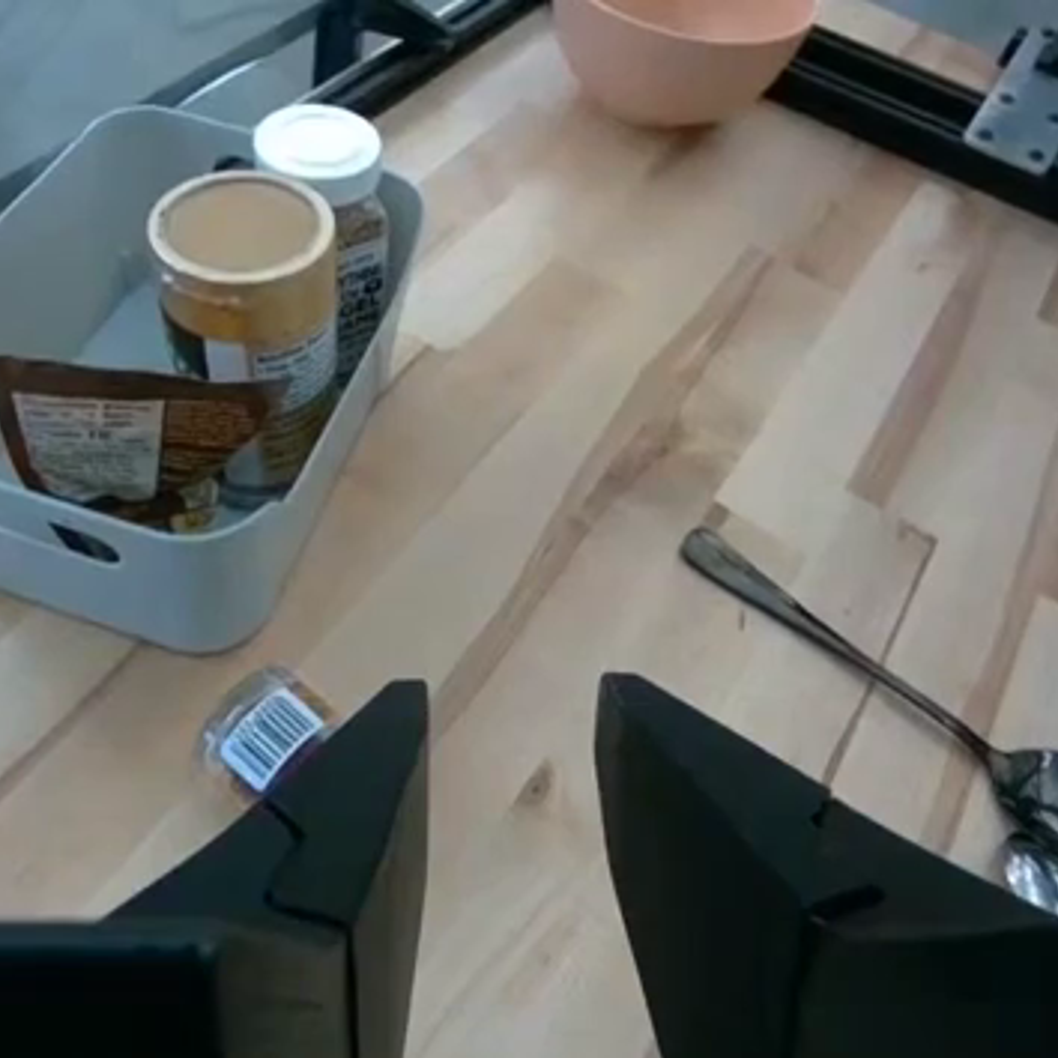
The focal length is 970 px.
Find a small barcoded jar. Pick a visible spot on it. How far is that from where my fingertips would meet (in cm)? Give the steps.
Where the fingertips would meet: pixel (516, 716), depth ≈ 11.0 cm
Small barcoded jar: pixel (270, 727), depth ≈ 28.4 cm
Forward = object depth - fingertip depth = 28.4 - 11.0 = 17.4 cm
Right of the fingertips ≈ -5.6 cm
Down from the fingertips ≈ 3.4 cm
Total distance = √(forward² + right² + down²) = √(17.4² + (-5.6)² + 3.4²) = 18.6 cm
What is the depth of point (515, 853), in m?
0.312
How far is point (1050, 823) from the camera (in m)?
0.321
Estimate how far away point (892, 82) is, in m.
0.596
